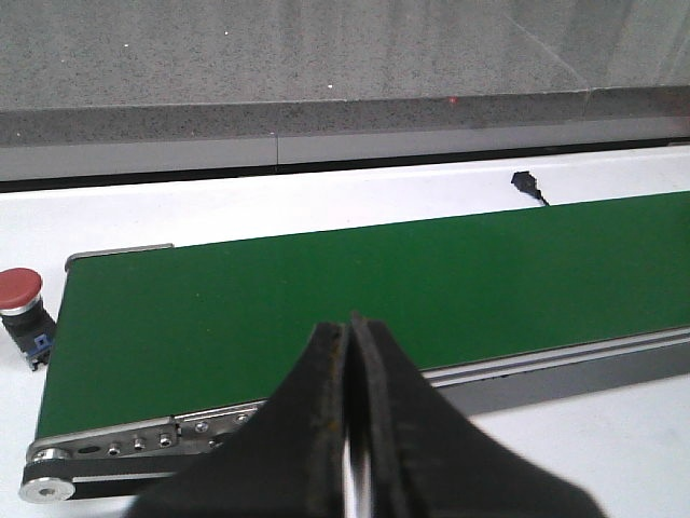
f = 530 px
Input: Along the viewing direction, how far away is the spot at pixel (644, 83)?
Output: I'd say 65.6 centimetres.
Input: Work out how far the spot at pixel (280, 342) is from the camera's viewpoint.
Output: The camera is 36.4 centimetres from the spot at pixel (280, 342).
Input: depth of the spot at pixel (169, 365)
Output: Looks like 34.5 centimetres.
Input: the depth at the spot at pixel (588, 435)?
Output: It's about 40.2 centimetres away.
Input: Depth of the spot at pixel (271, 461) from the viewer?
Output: Approximately 6.5 centimetres.
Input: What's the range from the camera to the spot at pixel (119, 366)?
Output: Close to 34.1 centimetres.
